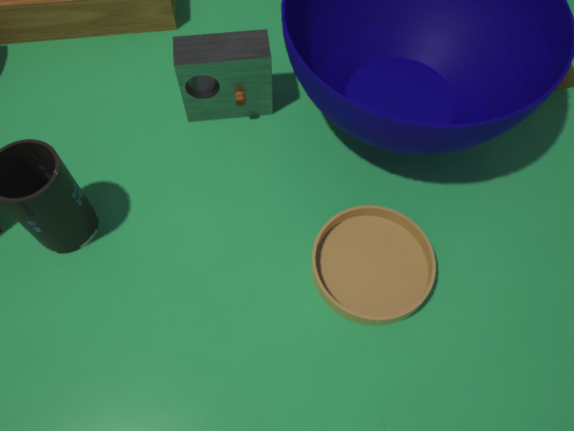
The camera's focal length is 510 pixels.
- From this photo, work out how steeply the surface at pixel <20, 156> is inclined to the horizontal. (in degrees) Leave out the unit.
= 90
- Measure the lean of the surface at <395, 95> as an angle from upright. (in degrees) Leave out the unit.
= 90
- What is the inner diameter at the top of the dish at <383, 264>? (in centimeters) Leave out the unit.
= 10.4
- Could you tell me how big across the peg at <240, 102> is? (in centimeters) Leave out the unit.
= 1.0
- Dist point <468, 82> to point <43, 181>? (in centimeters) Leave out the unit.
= 43.9
